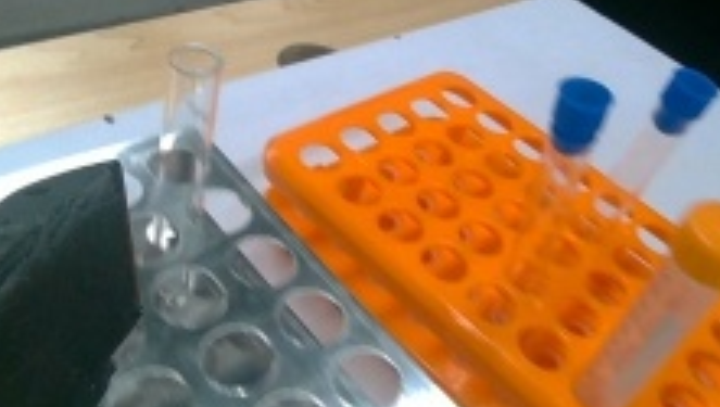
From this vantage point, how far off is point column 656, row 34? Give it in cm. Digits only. 114.4
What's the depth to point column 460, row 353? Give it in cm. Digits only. 23.8
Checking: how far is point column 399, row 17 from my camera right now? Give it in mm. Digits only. 527
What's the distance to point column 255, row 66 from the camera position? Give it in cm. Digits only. 44.2
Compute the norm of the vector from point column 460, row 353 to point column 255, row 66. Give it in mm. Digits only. 264
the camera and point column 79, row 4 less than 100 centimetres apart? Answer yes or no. No
